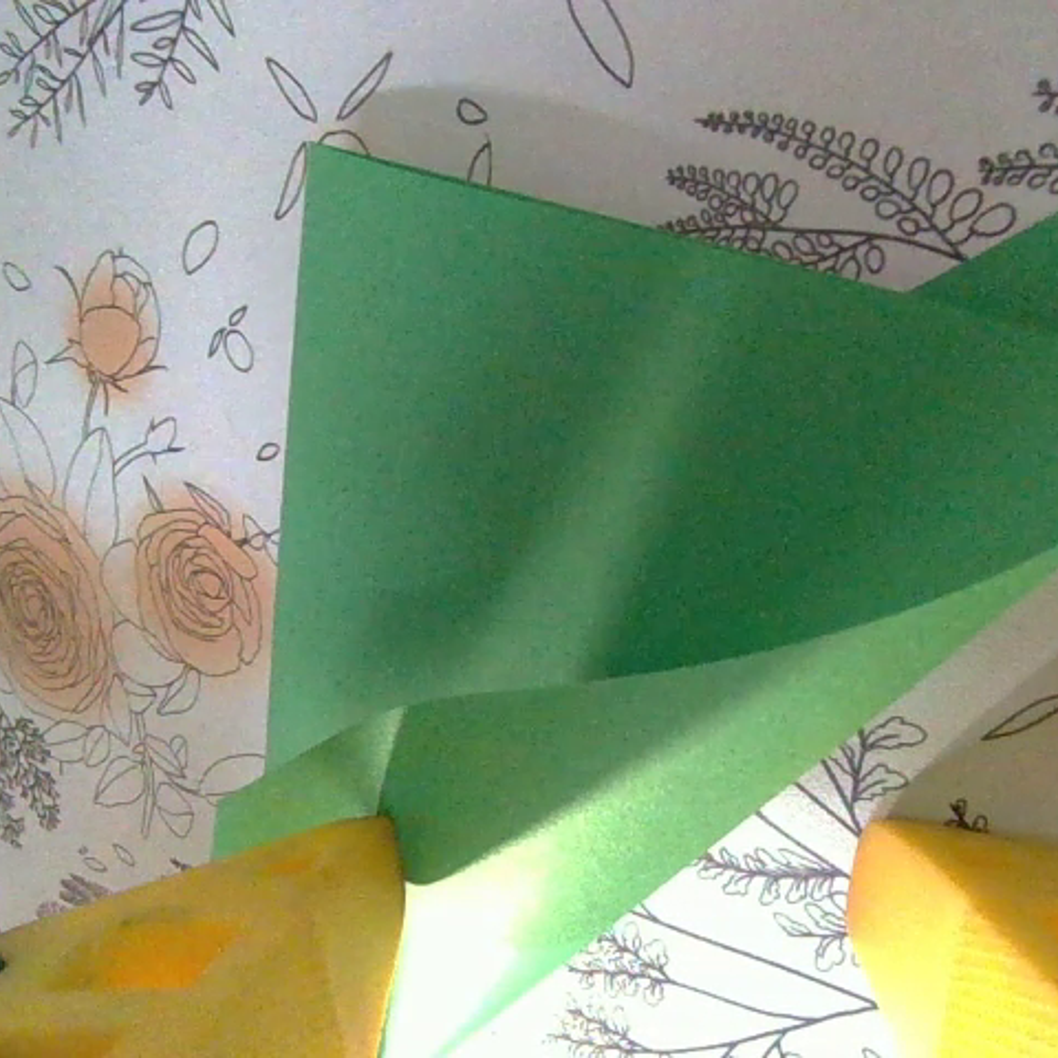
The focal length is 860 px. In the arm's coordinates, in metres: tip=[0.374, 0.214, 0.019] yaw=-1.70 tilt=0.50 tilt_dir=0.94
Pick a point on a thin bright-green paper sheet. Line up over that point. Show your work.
Thin bright-green paper sheet: at (651, 505)
Spot straight below the gripper: (641, 856)
Offset right in the picture ≈ 0.001 m
Offset up in the picture ≈ 0.038 m
Picture right, in the arm's axes = (cos(yaw), sin(yaw)) = (cos(-1.70), sin(-1.70)) = (-0.129, -0.992)
Picture up, in the arm's axes = (-sin(yaw), cos(yaw)) = (0.992, -0.129)
Move = offset right · picture right + offset up · picture up = 0.001 · (-0.129, -0.992) + 0.038 · (0.992, -0.129) = (0.038, -0.006) m
New position = tip + move = (0.374, 0.214) + (0.038, -0.006) = (0.412, 0.208) m
Distance to move = √(0.038² + (-0.006)²) = 0.038 m
Already lined up (within 0.02 m)? 0.038 ≥ 0.02, so no
